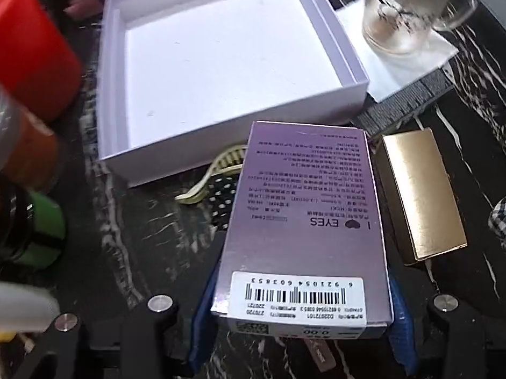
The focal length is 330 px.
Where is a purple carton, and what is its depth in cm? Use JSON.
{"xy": [301, 266], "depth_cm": 9.5}
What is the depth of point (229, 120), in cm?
23.4
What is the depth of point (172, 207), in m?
0.264
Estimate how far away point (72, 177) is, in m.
0.272
